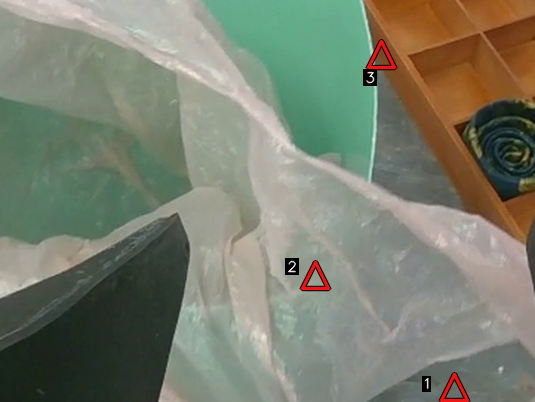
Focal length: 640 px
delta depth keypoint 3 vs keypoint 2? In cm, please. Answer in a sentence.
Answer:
Seen from the camera, keypoint 3 lies further off than keypoint 2 by about 37.2 cm.
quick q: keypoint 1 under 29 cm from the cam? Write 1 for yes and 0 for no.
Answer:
0
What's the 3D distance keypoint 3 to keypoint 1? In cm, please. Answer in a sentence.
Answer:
distance from keypoint 3 to keypoint 1 is roughly 30.9 cm
